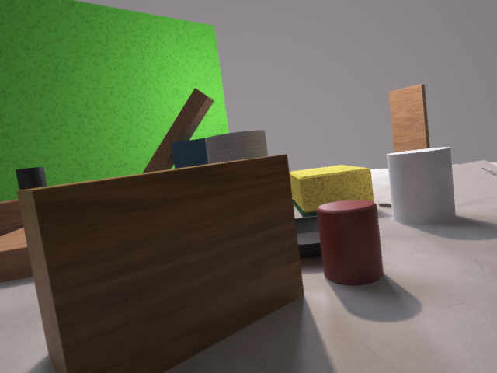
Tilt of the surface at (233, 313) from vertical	0°
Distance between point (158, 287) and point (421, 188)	20.0 cm
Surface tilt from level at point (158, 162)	90°
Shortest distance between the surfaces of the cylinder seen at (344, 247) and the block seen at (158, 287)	1.7 cm
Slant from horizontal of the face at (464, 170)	30°
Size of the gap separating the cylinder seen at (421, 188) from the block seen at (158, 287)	13.3 cm
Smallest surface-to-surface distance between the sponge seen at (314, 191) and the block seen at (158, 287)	13.6 cm
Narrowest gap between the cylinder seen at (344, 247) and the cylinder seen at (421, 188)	9.0 cm
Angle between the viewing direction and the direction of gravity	85°
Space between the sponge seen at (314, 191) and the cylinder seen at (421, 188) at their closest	3.1 cm
